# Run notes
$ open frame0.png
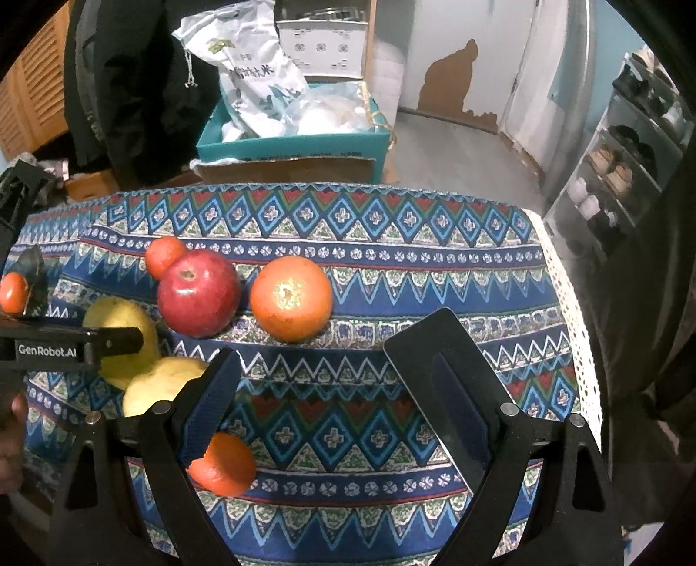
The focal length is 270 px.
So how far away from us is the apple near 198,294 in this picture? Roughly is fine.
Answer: about 7 in
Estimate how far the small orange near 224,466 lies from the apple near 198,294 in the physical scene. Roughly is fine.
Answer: about 5 in
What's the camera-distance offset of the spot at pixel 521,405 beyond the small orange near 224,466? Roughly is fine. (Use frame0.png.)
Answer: about 2 in
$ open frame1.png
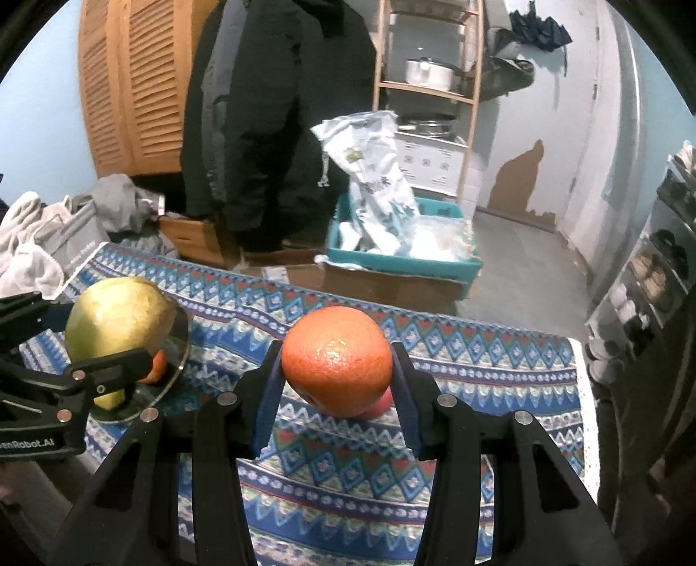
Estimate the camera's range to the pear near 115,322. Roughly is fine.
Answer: about 4 in
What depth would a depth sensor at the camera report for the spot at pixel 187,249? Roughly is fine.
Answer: about 39 in
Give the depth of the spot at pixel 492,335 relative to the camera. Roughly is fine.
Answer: about 14 in
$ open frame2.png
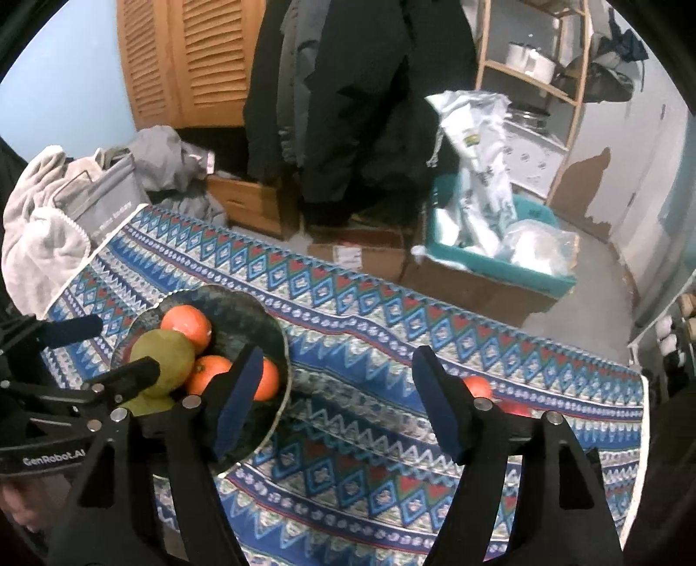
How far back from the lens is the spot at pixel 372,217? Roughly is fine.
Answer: about 34 in
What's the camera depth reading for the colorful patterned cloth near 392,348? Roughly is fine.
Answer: about 12 in
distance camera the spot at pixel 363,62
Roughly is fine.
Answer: about 14 in
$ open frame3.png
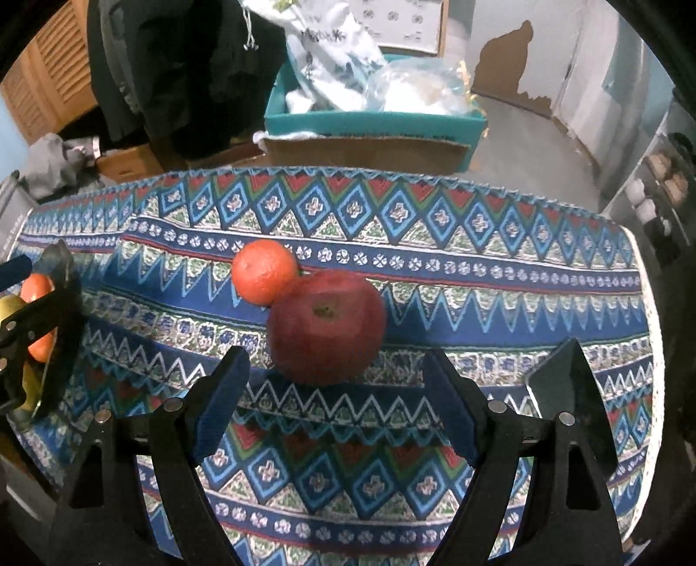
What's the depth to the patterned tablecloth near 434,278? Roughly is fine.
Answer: about 8 in
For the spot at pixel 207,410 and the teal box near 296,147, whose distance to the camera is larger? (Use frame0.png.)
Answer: the teal box near 296,147
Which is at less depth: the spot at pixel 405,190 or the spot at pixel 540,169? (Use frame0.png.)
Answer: the spot at pixel 405,190
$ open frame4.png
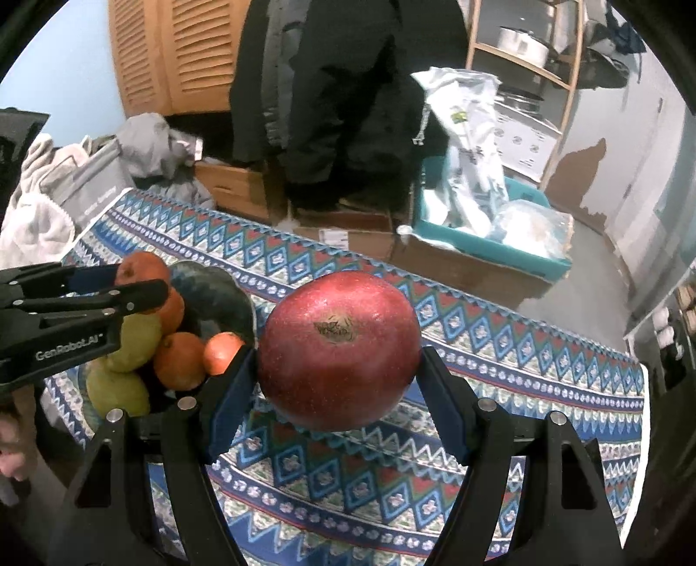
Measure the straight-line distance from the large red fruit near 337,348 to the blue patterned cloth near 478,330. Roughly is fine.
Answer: about 10 in
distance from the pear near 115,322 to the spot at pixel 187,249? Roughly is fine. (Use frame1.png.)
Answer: about 40 in
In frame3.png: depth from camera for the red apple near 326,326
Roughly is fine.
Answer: about 5 in
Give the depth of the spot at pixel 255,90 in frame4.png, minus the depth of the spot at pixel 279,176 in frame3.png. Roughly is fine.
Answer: 10 in
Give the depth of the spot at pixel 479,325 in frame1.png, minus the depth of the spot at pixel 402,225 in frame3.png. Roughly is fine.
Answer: 7 in
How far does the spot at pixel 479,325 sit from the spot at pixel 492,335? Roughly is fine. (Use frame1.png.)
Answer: about 1 in
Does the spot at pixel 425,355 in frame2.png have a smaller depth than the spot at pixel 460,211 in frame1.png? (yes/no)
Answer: yes
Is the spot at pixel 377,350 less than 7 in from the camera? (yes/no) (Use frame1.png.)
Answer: yes
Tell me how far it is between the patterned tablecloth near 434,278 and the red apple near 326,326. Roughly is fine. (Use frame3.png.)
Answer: about 4 in
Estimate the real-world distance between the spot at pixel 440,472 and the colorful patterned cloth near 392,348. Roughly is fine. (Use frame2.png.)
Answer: about 6 in
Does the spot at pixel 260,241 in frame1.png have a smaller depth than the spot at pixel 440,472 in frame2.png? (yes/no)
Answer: no
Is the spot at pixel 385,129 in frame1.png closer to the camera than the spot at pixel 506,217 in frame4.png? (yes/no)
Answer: no
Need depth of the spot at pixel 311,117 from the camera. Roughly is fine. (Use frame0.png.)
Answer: about 17 in
